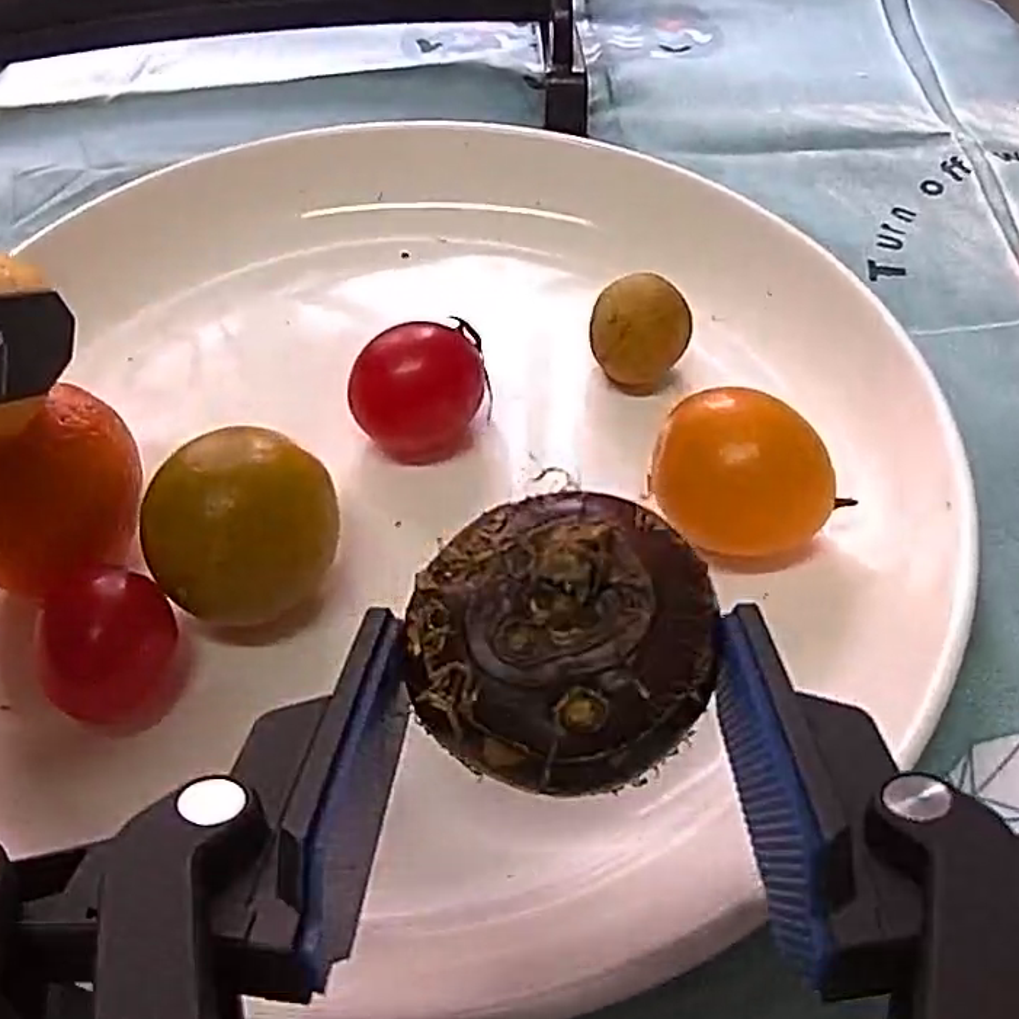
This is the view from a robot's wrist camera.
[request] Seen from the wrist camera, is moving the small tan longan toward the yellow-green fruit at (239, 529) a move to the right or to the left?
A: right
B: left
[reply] B
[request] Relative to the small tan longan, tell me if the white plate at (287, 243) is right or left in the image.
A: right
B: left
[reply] B
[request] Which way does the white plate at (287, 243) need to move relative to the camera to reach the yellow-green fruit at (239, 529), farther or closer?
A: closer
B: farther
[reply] A
